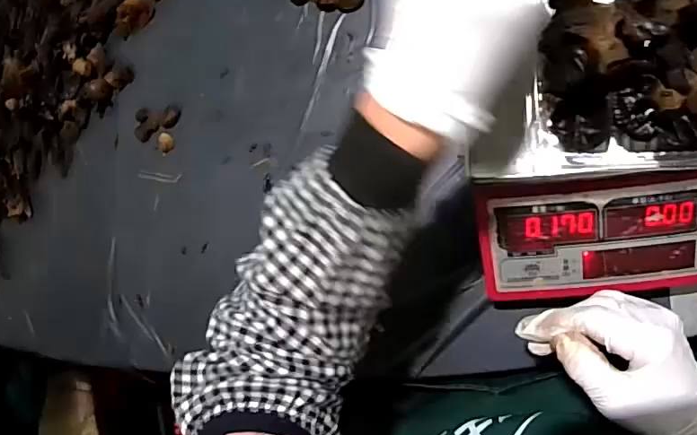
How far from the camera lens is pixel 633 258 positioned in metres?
0.360

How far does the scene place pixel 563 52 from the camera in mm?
281

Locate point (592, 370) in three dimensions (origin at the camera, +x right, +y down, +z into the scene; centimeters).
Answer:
(13.7, 9.6, 29.2)

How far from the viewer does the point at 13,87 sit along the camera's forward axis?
623 millimetres

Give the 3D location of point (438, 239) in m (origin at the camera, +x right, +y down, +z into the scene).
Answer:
(0.075, 0.019, 0.464)

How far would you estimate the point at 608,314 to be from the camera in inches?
11.79

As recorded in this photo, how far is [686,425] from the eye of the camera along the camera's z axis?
27.3cm

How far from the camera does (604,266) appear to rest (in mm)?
372

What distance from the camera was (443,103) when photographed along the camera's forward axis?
244 mm

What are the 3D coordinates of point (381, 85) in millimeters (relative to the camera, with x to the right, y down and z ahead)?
(16, -64, 262)

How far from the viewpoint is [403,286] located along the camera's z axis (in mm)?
470

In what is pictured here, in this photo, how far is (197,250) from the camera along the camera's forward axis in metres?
0.551
